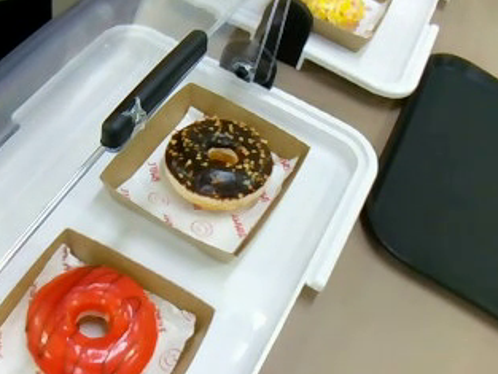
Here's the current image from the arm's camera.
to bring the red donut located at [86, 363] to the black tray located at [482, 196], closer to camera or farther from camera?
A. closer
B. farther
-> B.
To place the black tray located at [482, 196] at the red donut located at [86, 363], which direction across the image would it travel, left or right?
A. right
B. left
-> B.
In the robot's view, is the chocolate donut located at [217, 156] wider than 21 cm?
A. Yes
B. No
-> B.
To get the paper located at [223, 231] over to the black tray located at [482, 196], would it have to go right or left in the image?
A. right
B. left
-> A.
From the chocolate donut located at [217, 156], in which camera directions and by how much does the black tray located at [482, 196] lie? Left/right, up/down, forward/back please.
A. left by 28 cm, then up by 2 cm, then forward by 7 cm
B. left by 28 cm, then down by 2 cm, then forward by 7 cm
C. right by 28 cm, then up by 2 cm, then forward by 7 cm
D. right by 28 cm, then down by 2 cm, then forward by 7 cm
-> D.
